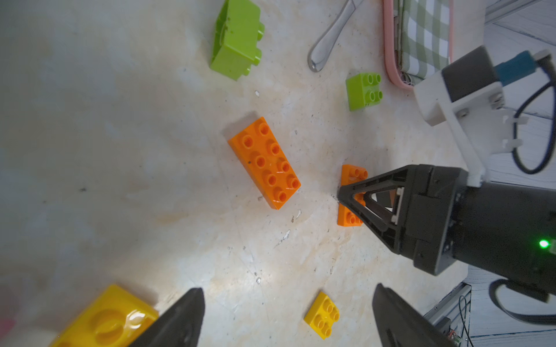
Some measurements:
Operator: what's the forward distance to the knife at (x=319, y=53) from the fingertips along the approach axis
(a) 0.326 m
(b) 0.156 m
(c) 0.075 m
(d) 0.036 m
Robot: (b)
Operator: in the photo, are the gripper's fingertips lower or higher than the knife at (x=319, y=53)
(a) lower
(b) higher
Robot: (a)
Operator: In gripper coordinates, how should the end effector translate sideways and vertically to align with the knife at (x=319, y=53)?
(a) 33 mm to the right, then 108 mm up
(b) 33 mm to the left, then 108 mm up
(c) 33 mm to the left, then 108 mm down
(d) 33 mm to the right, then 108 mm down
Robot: (a)
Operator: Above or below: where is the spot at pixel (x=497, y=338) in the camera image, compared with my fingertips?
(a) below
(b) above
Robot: (a)
